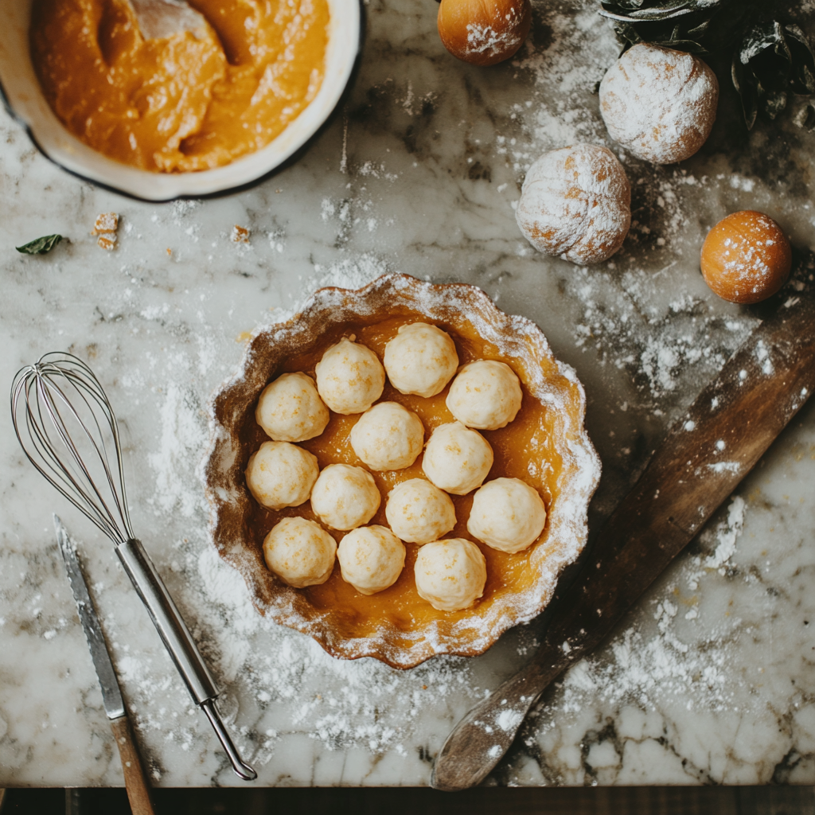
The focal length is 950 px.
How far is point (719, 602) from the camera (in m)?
0.615
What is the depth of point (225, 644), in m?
0.604
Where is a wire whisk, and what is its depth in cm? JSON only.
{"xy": [99, 493], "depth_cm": 60.7}
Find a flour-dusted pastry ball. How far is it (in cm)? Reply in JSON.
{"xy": [659, 103], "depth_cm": 56.8}
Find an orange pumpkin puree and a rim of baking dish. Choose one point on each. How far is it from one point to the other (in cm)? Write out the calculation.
Orange pumpkin puree: at (334, 446), depth ≈ 59.9 cm
Rim of baking dish: at (302, 339), depth ≈ 56.8 cm
Offset in the image plane ≈ 6.8 cm
Depth offset = 59.9 - 56.8 = 3.1 cm
Total distance = √(offset in the image plane² + depth offset²) = √(6.8² + 3.1²) = 7.5 cm
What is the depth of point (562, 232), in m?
0.572
